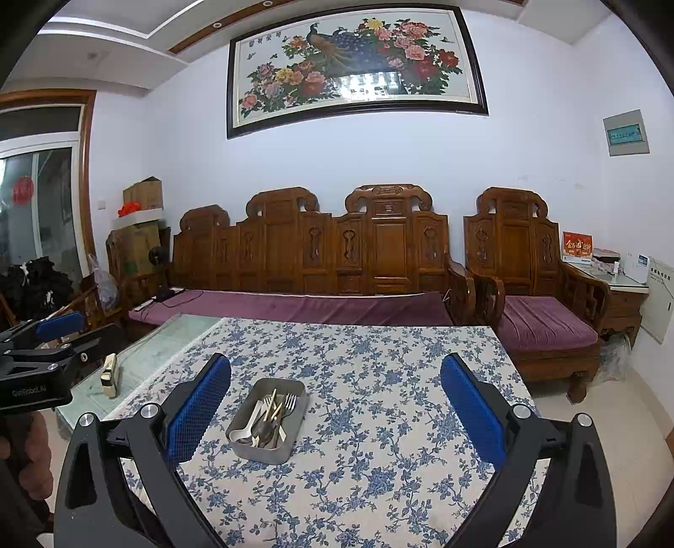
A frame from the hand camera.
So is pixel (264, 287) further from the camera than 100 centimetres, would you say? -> yes
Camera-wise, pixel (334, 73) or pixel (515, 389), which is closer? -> pixel (515, 389)
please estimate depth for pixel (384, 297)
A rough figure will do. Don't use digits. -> one hundred forty-five centimetres
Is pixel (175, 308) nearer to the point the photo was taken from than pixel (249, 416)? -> no
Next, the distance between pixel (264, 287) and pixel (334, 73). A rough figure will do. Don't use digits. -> one hundred fifty-five centimetres
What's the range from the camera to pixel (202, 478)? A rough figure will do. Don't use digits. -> thirty-four centimetres
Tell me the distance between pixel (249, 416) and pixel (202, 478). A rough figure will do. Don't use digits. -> nineteen centimetres
